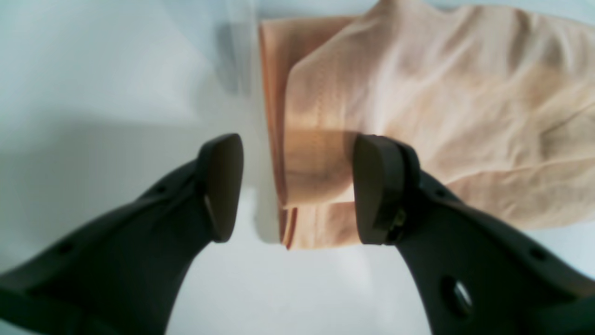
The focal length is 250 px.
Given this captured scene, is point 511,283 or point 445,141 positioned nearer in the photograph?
point 511,283

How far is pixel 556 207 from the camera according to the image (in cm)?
17.3

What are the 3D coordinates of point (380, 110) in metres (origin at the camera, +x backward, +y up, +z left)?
(-0.118, 0.028, -0.036)

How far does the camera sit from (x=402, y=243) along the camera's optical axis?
88 mm

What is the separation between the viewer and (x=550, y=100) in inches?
5.85

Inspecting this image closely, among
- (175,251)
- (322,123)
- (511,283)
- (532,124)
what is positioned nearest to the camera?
(511,283)

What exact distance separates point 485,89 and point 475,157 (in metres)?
0.04

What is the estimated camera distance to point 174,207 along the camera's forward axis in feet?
0.23

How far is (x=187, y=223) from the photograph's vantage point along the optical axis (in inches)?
3.06

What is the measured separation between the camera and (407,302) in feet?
0.56

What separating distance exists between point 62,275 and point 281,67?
10.7 cm

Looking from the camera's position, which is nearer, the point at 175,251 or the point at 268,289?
the point at 175,251

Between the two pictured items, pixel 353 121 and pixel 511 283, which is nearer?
pixel 511 283

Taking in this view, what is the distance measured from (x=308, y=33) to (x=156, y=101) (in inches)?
3.24

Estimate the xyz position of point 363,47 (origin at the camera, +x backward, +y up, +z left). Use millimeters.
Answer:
(-108, 52, -26)

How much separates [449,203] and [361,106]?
58mm

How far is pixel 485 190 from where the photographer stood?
16.1 centimetres

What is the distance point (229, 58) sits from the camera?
0.13 meters

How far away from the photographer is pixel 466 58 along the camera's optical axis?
0.13m

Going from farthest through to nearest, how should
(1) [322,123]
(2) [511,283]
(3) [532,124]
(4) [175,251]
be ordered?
1. (3) [532,124]
2. (1) [322,123]
3. (4) [175,251]
4. (2) [511,283]

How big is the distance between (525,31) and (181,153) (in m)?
0.20

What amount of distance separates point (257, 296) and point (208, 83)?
0.414ft

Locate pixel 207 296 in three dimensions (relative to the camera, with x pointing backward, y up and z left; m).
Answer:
(-0.151, -0.076, 0.057)
